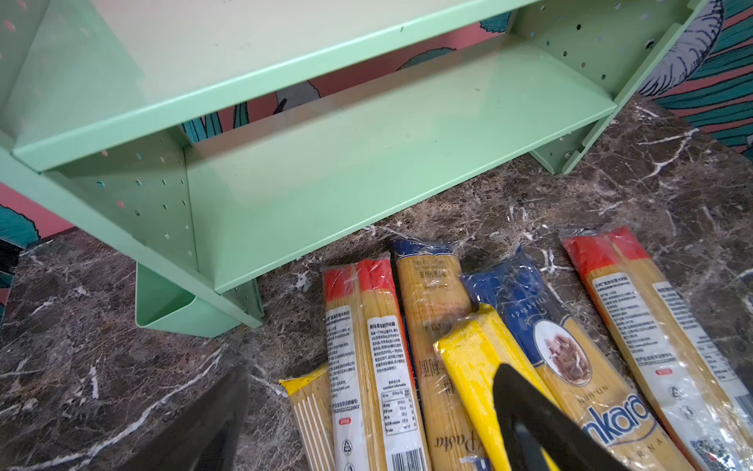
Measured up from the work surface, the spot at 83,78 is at 28cm.
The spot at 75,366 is 0cm above the work surface.
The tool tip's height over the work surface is 23cm.
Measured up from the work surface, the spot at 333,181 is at 13cm.
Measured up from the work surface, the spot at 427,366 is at 5cm.
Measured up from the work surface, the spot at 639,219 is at 0cm.
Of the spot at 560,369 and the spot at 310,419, the spot at 310,419 is lower.
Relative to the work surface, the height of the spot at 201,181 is 13cm.
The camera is 34cm above the work surface.
